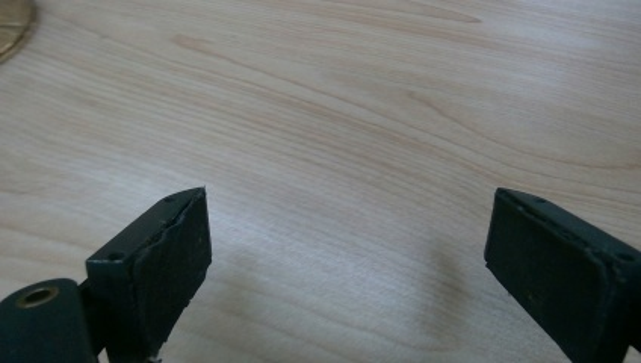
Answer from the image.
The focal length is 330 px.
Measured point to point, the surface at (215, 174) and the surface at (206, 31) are 0.082 m apart.
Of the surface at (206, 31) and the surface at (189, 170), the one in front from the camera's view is the surface at (189, 170).
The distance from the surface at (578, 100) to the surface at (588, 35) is 0.042 m.
